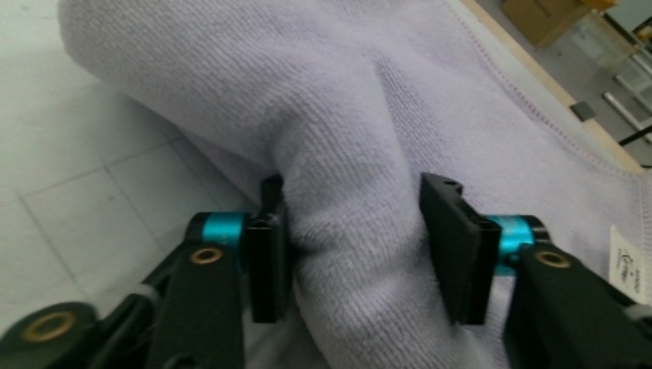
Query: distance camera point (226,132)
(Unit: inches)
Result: around 3.1 in
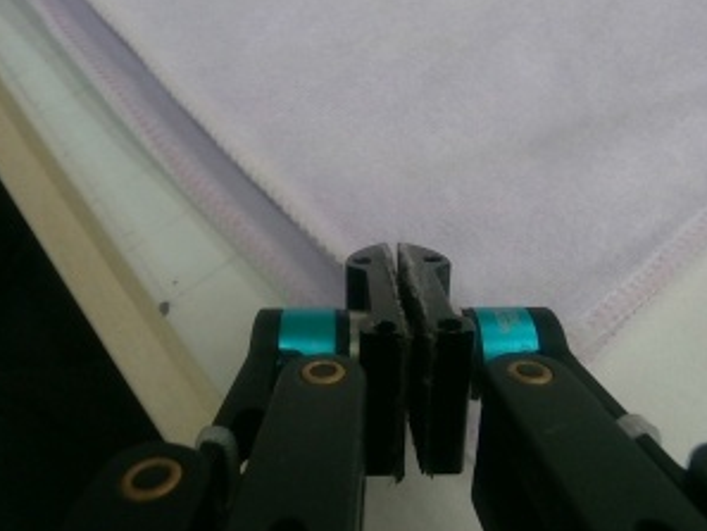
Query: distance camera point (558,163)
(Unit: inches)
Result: around 5.7 in
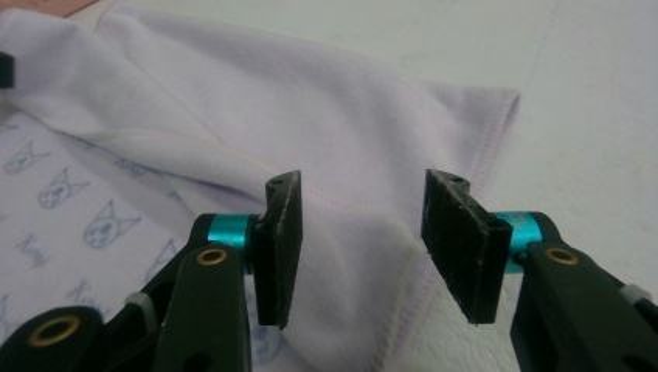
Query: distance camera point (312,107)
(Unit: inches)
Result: around 7.5 in
